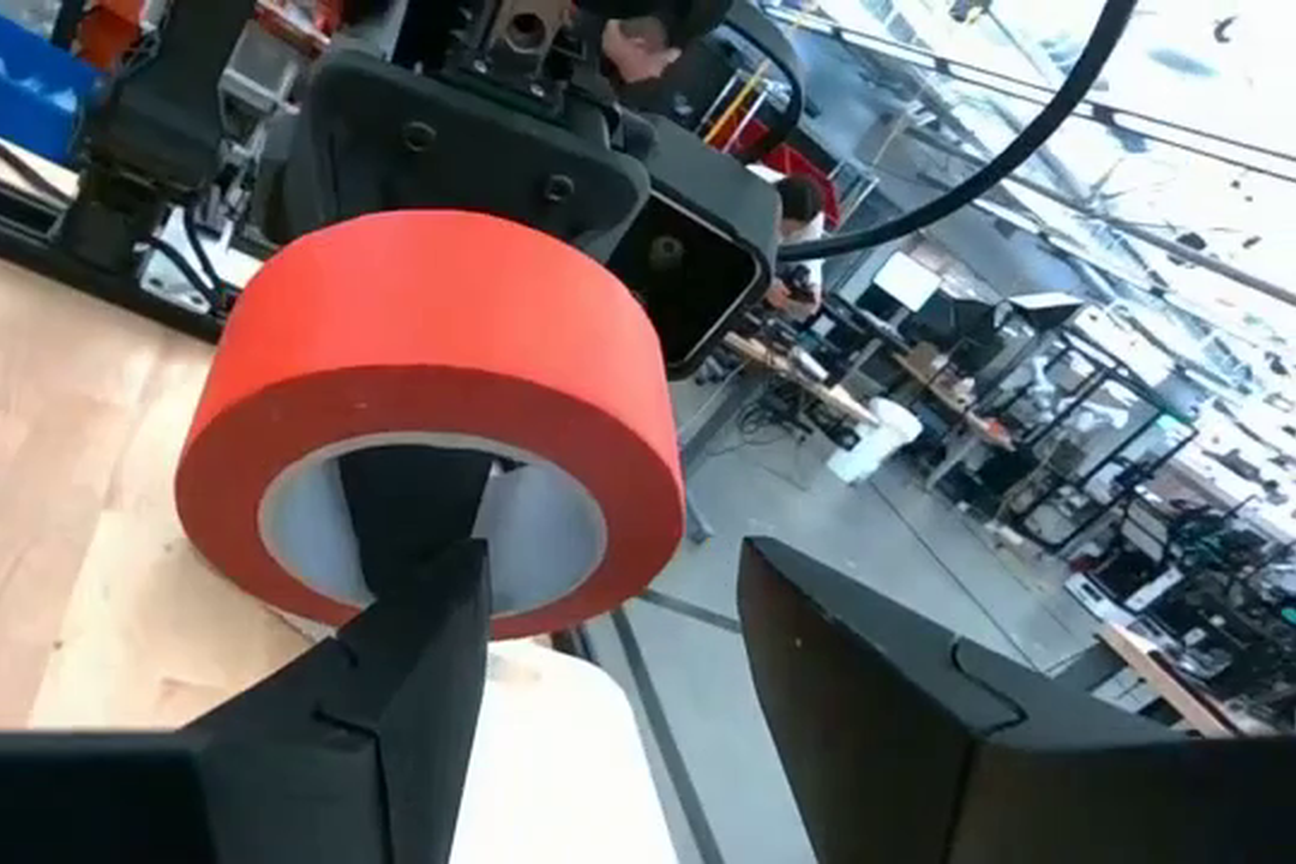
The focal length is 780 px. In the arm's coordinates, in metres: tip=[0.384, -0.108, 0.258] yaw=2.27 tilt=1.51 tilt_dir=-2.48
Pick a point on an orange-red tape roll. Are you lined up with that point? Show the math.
Orange-red tape roll: pixel (433, 327)
Where the gripper would land if it went straight down: (569, 620)
Offset right in the image ≈ -0.039 m
Offset up in the image ≈ -0.009 m (as if seen from straight overhead; perspective puts the point's pixel above the landing spot)
Image right, in the arm's axes = (cos(yaw), sin(yaw)) = (cos(2.27), sin(2.27)) = (-0.644, 0.765)
Image up, in the arm's axes = (-sin(yaw), cos(yaw)) = (-0.765, -0.644)
Move = offset right × image right + offset up × image up = -0.039 × (-0.644, 0.765) + (-0.009) × (-0.765, -0.644) = (0.032, -0.024) m
Target = tip + move = (0.384, -0.108) + (0.032, -0.024) = (0.416, -0.132) m
Distance to move = √(0.032² + (-0.024)²) = 0.040 m
Lined up (within 0.02 m)? 0.040 ≥ 0.02, so no
